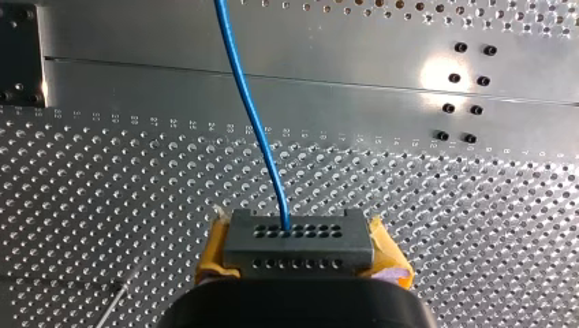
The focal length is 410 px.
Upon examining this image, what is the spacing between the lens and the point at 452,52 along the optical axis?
41.5 cm

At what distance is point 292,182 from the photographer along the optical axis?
460 millimetres

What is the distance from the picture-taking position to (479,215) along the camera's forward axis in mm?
472

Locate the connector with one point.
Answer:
(298, 239)

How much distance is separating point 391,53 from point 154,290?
382 millimetres

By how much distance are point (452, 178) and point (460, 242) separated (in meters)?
0.081

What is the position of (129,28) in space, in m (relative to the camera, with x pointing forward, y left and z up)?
(0.406, 0.159, 0.145)

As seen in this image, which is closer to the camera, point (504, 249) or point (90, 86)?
point (90, 86)

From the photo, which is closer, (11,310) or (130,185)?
(130,185)

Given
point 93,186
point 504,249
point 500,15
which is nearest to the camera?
point 500,15

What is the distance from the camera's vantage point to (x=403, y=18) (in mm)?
405

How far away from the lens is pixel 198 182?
1.493ft

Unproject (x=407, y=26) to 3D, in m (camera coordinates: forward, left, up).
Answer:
(0.407, -0.115, 0.147)

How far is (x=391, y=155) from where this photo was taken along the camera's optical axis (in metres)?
0.448

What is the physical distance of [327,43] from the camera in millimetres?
411

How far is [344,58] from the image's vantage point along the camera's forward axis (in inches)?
16.38

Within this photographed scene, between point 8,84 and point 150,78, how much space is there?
0.469 ft

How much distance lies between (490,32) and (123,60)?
36.7 cm
